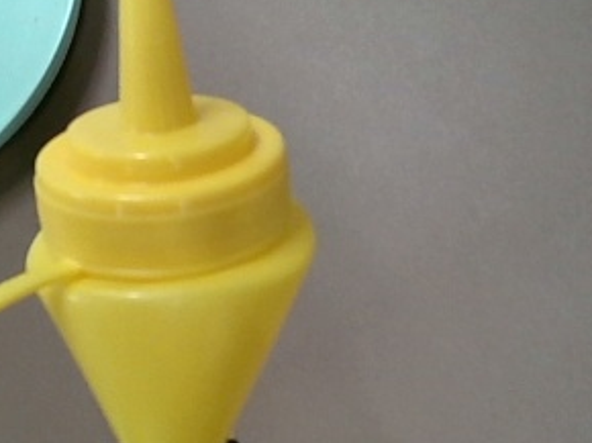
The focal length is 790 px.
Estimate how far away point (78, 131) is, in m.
0.113
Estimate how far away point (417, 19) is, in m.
0.324
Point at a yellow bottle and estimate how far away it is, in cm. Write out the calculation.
Pixel: (162, 188)
Endpoints: (61, 334), (313, 249)
Apparent span = sqrt((313 - 61)^2 + (334 - 249)^2) = 266 px
True span: about 3.8 cm
Distance from the camera = focal length * true span / apparent span = 790 * 3.8 / 266 = 11.3 cm
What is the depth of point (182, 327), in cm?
10.6
